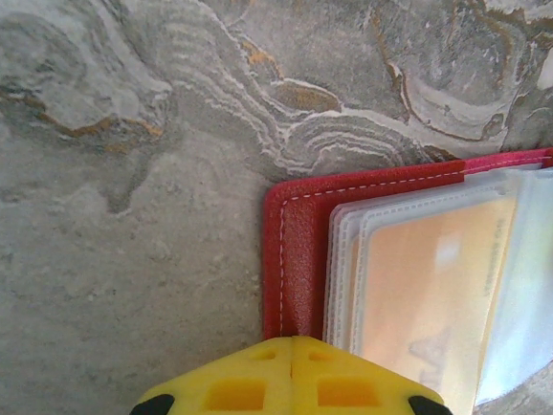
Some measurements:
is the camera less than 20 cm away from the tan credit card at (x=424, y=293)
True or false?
True
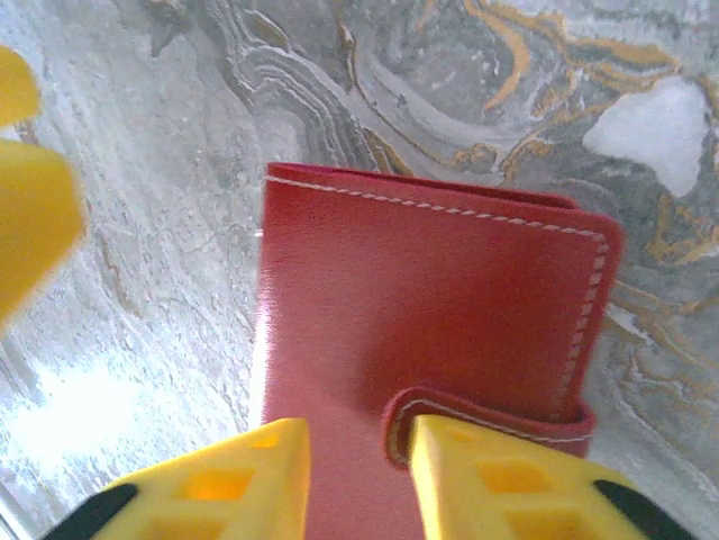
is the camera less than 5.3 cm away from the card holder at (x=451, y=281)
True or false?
False
